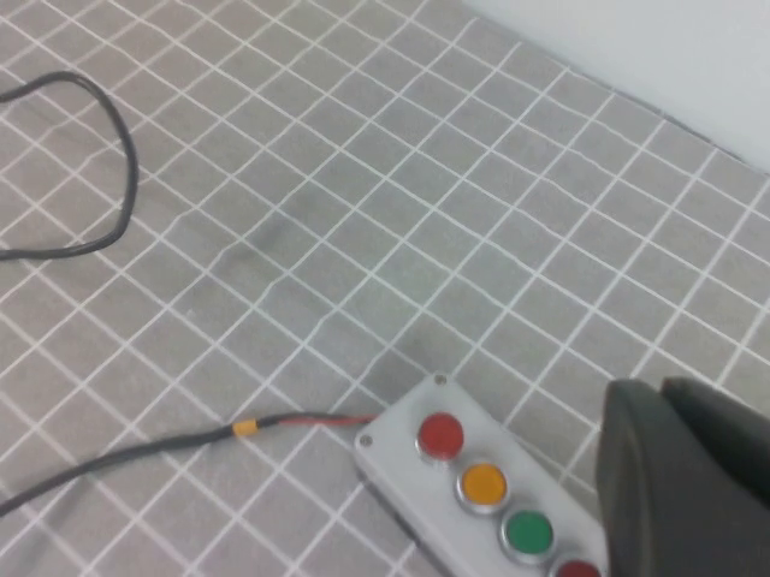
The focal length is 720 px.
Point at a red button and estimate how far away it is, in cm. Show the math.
Location: (439, 438)
Opposite edges: (440, 412), (440, 459)
Size in pixels = 459 - 412 = 47 px
Physical size: about 2.7 cm
Distance = focal length * physical size / size in pixels = 720 * 2.7 / 47 = 41.4 cm
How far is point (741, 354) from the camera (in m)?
0.521
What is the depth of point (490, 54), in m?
0.679
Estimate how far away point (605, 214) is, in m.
0.584
